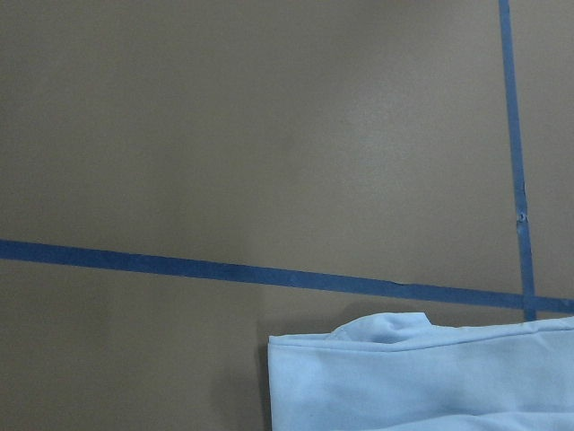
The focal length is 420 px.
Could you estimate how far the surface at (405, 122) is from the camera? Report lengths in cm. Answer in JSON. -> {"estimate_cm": 30}
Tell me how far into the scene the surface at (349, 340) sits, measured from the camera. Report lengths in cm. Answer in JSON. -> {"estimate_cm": 24}
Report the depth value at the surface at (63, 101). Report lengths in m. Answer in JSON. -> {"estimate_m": 0.25}
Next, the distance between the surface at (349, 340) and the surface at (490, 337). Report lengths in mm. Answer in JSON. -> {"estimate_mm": 91}
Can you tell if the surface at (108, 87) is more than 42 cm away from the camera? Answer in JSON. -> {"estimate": false}
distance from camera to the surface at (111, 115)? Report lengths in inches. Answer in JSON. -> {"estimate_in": 10}
